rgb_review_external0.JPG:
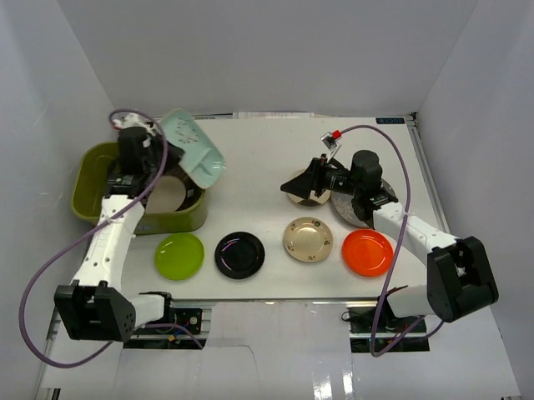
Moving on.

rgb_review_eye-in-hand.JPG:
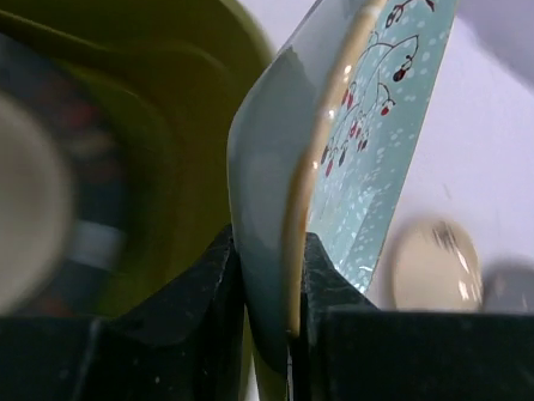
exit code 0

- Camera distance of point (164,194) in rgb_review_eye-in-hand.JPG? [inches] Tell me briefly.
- About 14.0 inches.
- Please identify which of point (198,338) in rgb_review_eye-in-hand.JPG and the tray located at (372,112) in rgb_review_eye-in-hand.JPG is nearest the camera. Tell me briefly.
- Point (198,338) in rgb_review_eye-in-hand.JPG, by the look of it.
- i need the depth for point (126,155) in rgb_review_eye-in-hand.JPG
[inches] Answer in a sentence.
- I'd say 13.6 inches.
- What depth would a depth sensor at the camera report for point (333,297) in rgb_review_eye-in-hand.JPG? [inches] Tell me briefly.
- 3.5 inches.
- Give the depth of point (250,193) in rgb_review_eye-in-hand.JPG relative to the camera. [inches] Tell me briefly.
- Approximately 3.7 inches.
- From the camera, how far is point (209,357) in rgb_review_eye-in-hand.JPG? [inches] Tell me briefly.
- 2.9 inches from the camera.
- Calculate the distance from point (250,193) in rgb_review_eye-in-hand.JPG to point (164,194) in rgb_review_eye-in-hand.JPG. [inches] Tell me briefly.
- Around 10.7 inches.
